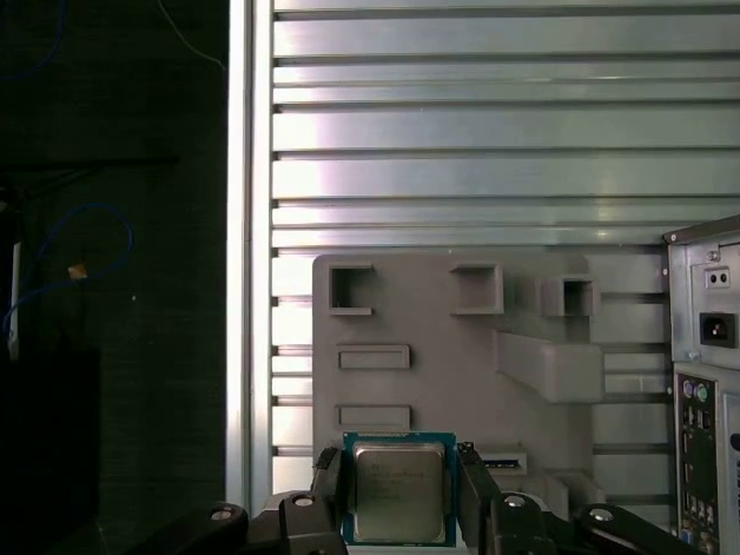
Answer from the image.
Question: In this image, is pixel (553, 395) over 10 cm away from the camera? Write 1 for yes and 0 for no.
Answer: 1

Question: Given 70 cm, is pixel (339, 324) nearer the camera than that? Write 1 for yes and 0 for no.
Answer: 1

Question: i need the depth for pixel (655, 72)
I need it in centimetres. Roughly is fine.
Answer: Pixel (655, 72) sits 38 cm from the camera.

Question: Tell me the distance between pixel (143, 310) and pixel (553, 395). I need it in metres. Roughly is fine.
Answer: Taking depth into account, pixel (143, 310) and pixel (553, 395) are 1.23 m apart.

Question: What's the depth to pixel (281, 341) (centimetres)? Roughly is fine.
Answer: Pixel (281, 341) is at a depth of 38 cm.

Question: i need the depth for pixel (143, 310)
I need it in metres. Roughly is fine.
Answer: Looking through the camera, pixel (143, 310) is about 1.24 m away.

